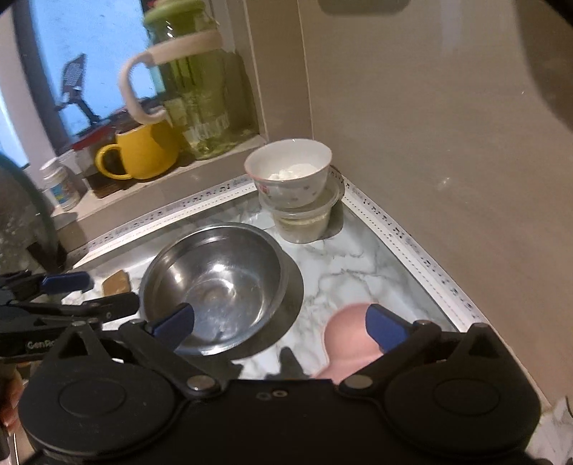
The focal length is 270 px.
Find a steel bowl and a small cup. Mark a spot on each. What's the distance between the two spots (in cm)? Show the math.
Steel bowl: at (227, 270), depth ≈ 38.2 cm
Small cup: at (267, 160), depth ≈ 36.1 cm
Offset in the image plane ≈ 16.5 cm
Depth offset = 38.2 − 36.1 = 2.1 cm
Total distance = √(offset in the image plane² + depth offset²) = √(16.5² + 2.1²) = 16.6 cm
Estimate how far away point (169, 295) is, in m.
0.34
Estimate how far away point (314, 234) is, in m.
0.39
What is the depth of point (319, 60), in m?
0.29
